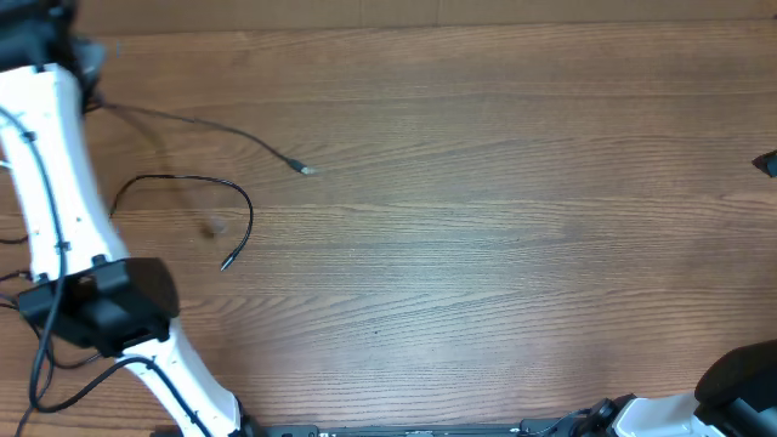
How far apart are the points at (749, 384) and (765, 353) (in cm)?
2.8
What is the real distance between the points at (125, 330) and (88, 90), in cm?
29.9
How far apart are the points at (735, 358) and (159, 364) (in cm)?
54.2
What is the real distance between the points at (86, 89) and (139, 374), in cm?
32.9
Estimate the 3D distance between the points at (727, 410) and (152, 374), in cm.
53.6
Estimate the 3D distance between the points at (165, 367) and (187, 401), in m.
0.06
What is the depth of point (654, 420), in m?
0.59
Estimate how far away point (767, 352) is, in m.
0.43
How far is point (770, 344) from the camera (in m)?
0.44
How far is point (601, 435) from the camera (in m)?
0.70
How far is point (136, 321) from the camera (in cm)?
52.0
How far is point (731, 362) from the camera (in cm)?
48.0
